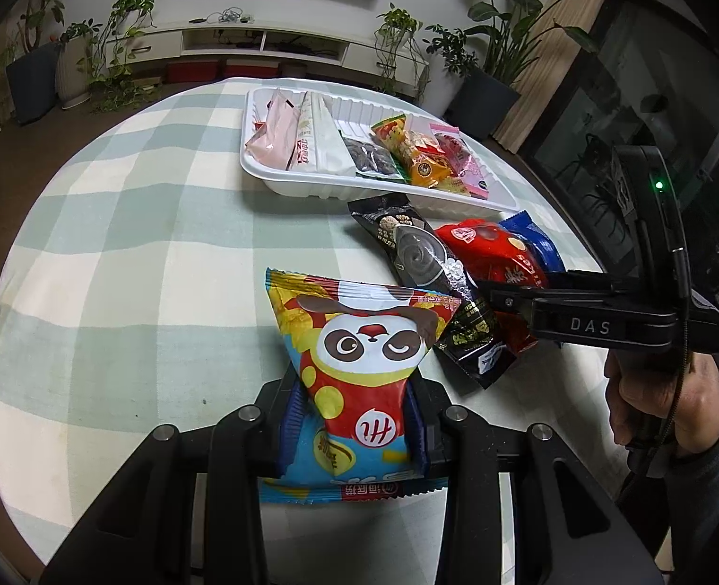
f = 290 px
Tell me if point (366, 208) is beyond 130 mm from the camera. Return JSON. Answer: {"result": true}
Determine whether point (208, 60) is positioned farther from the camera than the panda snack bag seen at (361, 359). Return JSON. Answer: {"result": true}
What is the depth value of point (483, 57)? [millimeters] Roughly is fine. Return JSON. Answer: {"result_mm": 1464}
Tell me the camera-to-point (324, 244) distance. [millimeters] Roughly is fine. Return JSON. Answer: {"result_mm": 191}
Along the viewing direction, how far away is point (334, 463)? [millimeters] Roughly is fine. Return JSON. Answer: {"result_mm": 77}
